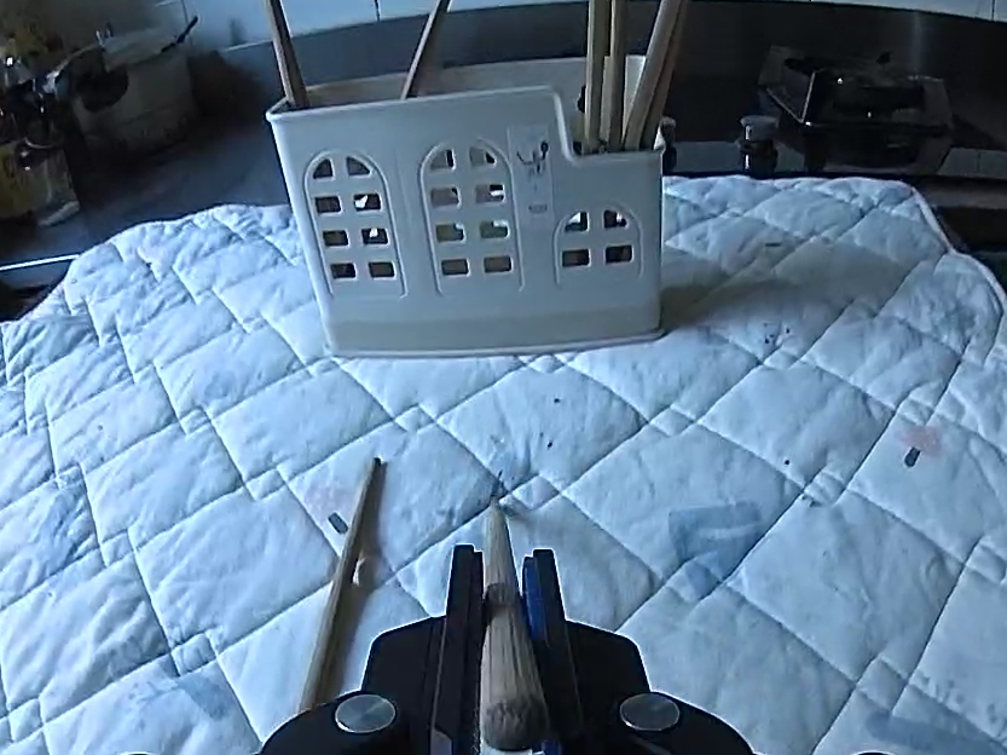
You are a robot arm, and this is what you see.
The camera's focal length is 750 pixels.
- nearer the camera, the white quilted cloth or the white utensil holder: the white quilted cloth
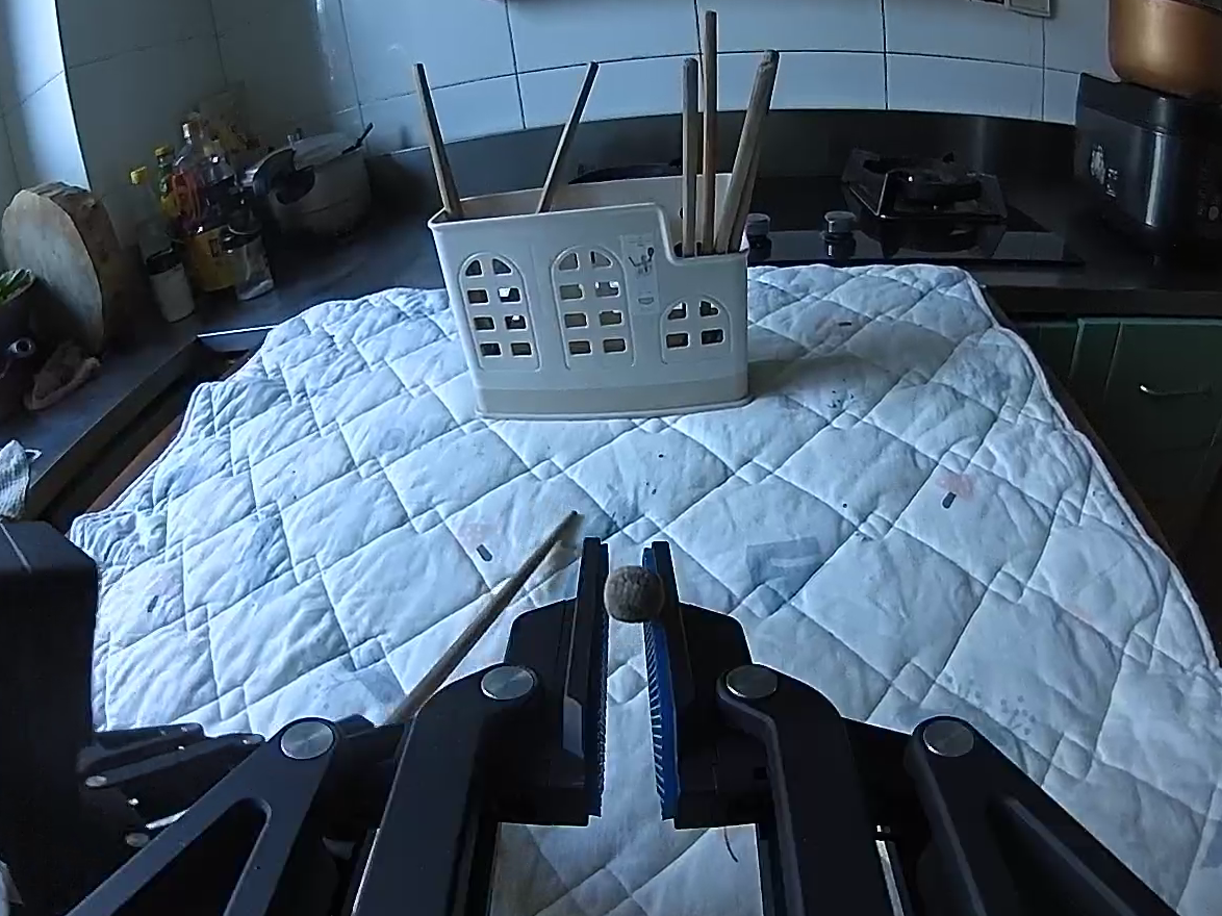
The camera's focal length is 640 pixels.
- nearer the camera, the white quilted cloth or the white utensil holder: the white quilted cloth
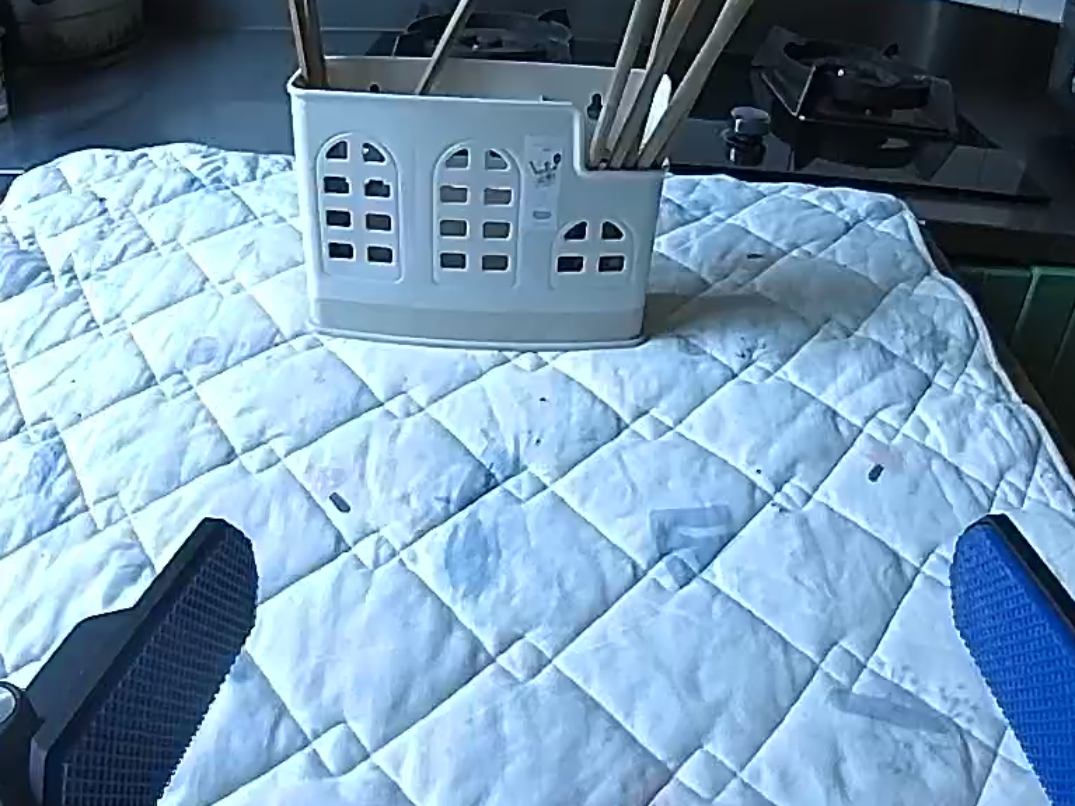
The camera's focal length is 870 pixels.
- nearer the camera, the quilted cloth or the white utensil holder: the quilted cloth
